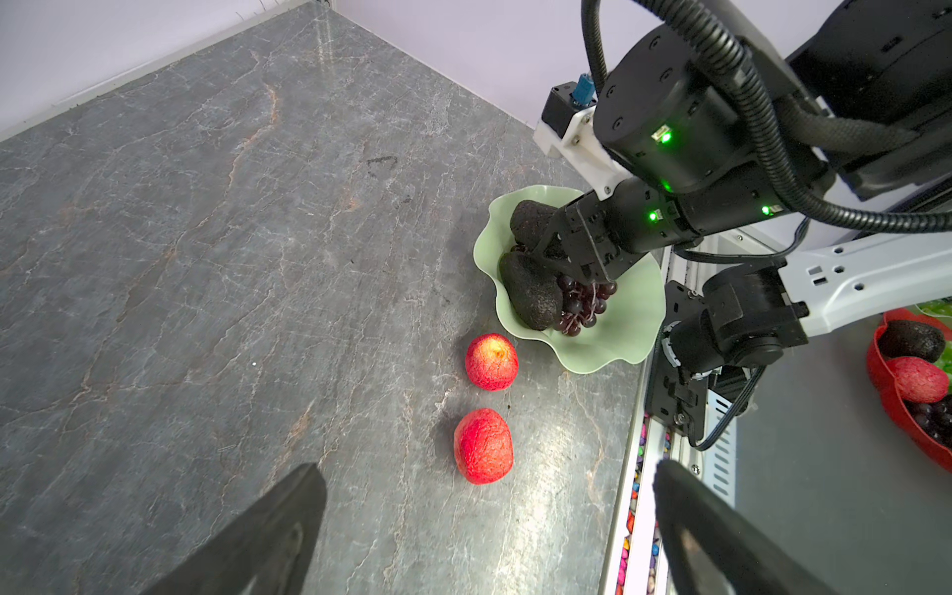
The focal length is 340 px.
The remaining forward travel before the fingers are even with the pale-green fruit bowl @ x=623, y=333 is 252 mm.
With respect to the gripper tips, the lateral displacement of the pale-green fruit bowl @ x=623, y=333 is 161 mm to the right.
